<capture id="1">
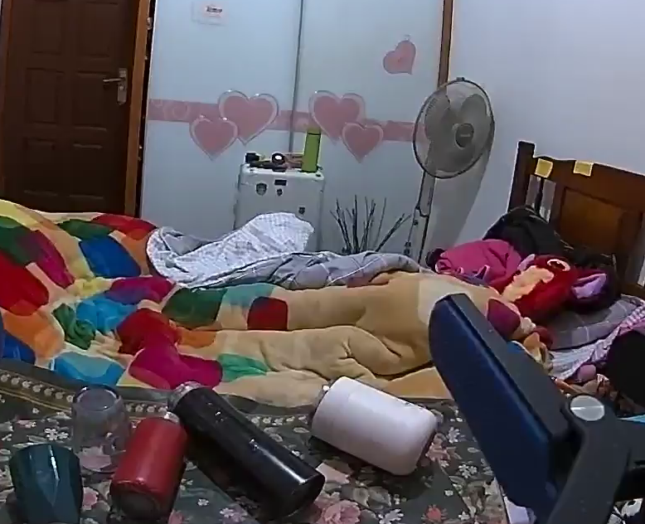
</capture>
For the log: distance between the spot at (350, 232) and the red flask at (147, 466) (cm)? 216.1
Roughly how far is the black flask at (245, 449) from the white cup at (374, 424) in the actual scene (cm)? 14.5
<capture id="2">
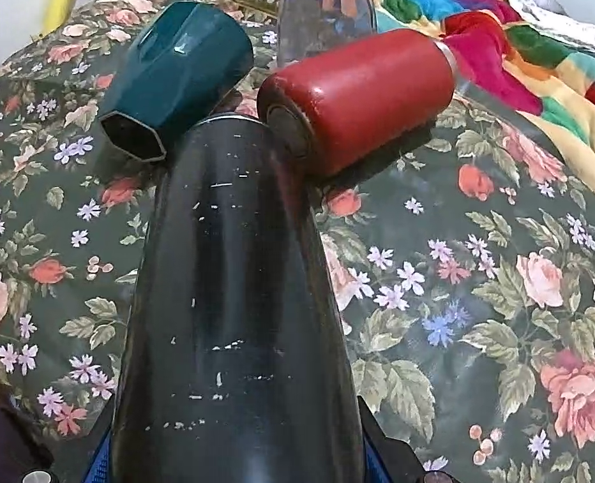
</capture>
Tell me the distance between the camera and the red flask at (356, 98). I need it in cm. 18.0
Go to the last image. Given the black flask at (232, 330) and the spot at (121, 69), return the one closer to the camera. black flask at (232, 330)
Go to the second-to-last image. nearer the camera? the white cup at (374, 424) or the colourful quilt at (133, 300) white cup
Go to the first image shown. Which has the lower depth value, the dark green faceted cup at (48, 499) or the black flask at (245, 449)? dark green faceted cup
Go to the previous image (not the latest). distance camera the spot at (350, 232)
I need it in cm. 256.8
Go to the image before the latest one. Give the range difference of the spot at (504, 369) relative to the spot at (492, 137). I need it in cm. -207.0
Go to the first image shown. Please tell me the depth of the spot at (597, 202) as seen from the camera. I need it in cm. 149.4
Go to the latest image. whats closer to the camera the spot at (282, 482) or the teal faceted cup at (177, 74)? spot at (282, 482)
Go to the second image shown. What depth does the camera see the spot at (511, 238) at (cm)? 20.6
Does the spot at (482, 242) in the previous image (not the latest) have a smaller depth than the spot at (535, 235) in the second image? nope
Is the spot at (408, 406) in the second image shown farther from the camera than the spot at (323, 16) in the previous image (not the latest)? nope
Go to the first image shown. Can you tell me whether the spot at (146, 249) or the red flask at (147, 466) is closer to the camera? red flask at (147, 466)
